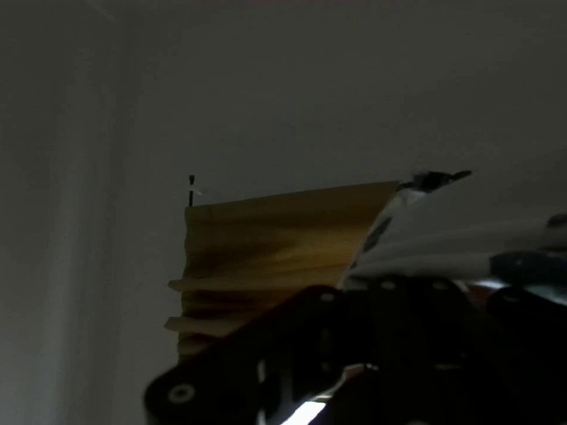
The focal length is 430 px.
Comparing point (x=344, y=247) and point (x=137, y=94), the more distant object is point (x=137, y=94).
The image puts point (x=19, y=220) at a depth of 1.11 m.
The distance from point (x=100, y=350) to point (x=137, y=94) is 0.79 m.
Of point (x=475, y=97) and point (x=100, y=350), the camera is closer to point (x=475, y=97).
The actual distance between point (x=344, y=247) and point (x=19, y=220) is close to 0.80 m.
